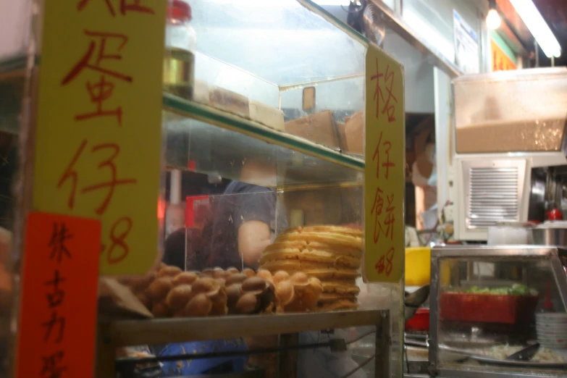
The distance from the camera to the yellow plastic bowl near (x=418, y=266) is 274 cm.
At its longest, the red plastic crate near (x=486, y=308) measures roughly 27 cm.
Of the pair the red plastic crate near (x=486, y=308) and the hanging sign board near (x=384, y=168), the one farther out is the red plastic crate.
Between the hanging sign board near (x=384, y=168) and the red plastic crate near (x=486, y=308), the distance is 83 cm.
